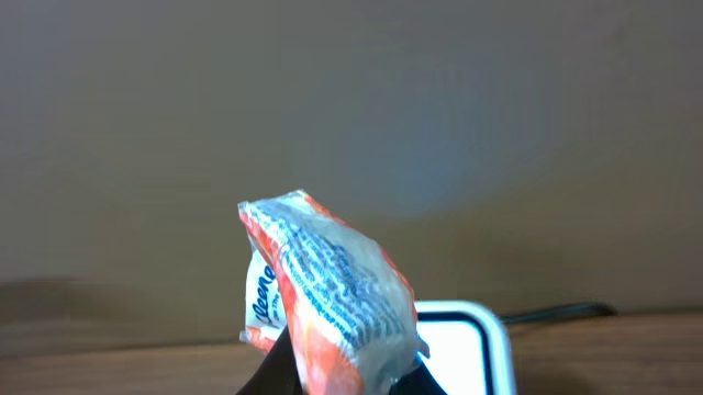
1. So how far is the spot at pixel x=662, y=185 from the spot at pixel x=524, y=362? In centimeters, please. Just the number.
14.8
2. So how far is the spot at pixel x=624, y=103 from the spot at pixel x=576, y=343? In centimeters, please. Just the number.
17.5
3. So how far is the spot at pixel x=118, y=315 from the spot at pixel x=325, y=46? In centimeters, please. Just the number.
37.1
4. distance from camera to the spot at pixel x=441, y=159? In centimeters, please. Just the number.
21.4
5. camera distance: the spot at pixel x=118, y=315 less than the spot at pixel x=662, y=185?
No.
6. Compute the depth of the spot at pixel x=624, y=103 in camera coordinates. In centimeters, please. Just the number.
17.9
7. Report the depth value at the spot at pixel x=325, y=46. In centimeters, please. Just the number.
18.7
8. Tell me the distance from the viewpoint to the spot at pixel x=576, y=343. In centimeters, please. Just the number.
25.7
